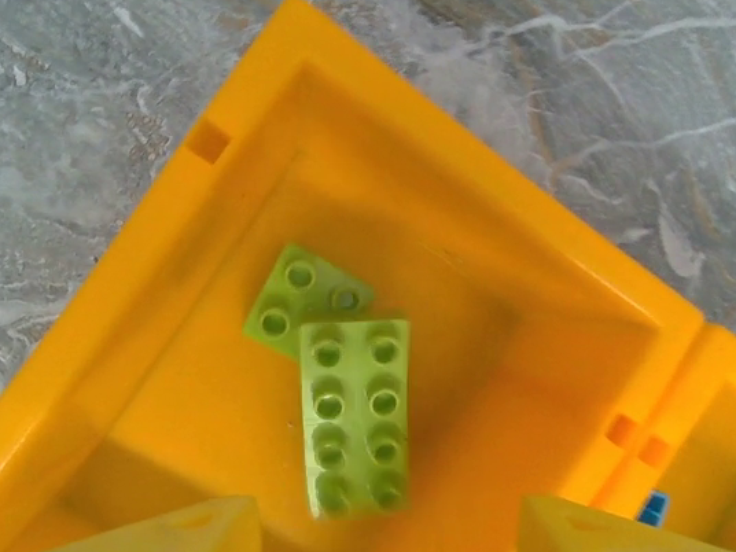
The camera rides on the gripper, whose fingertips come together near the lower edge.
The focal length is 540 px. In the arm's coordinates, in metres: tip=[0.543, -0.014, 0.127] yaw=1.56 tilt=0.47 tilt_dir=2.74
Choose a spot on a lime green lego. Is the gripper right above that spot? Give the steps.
Lime green lego: pixel (305, 289)
Spot straight below the gripper: (342, 433)
Gap right in the picture ≈ -0.011 m
Gap up in the picture ≈ 0.045 m
Picture right, in the arm's axes = (cos(yaw), sin(yaw)) = (cos(1.56), sin(1.56)) = (0.011, 1.000)
Picture up, in the arm's axes = (-sin(yaw), cos(yaw)) = (-1.000, 0.011)
Move = gap right × picture right + gap up × picture up = -0.011 × (0.011, 1.000) + 0.045 × (-1.000, 0.011) = (-0.045, -0.011) m
Target = tip + move = (0.543, -0.014) + (-0.045, -0.011) = (0.498, -0.025) m
Length of the move = √((-0.045)² + (-0.011)²) = 0.046 m
Lined up (within 0.02 m)? 0.046 ≥ 0.02, so no
